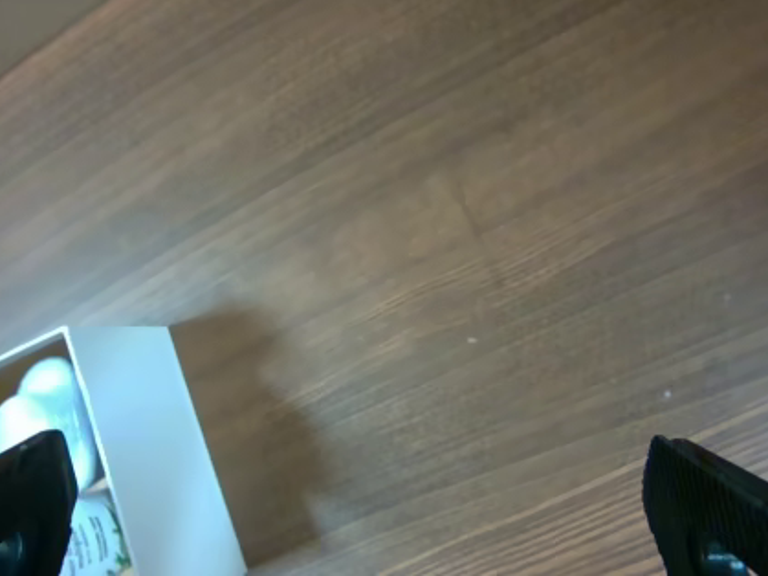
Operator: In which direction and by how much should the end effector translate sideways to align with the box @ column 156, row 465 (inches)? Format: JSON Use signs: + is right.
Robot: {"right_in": -5.5}
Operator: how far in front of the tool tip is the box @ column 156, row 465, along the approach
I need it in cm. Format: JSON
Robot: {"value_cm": 20.9}
